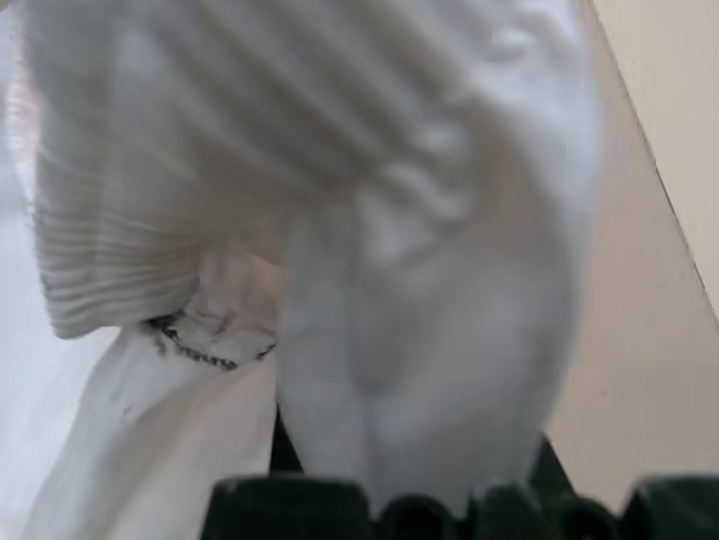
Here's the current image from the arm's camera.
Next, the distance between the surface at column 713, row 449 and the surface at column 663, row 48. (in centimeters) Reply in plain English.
The segment joining the surface at column 713, row 449 and the surface at column 663, row 48 has a length of 31.6 cm.
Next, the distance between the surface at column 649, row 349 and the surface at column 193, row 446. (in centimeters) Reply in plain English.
The segment joining the surface at column 649, row 349 and the surface at column 193, row 446 has a length of 28.0 cm.
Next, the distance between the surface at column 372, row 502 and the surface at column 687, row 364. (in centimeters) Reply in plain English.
The segment joining the surface at column 372, row 502 and the surface at column 687, row 364 has a length of 28.6 cm.
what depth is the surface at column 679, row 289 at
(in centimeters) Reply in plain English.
From where the picture was taken, the surface at column 679, row 289 is about 32.2 cm away.
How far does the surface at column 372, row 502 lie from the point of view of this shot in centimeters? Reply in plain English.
From the viewpoint of this photo, the surface at column 372, row 502 is 12.5 cm away.
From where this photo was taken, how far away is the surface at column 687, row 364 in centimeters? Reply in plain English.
The z-distance from the camera to the surface at column 687, row 364 is 31.5 cm.
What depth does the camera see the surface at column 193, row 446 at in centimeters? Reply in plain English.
The camera sees the surface at column 193, row 446 at a depth of 19.4 cm.
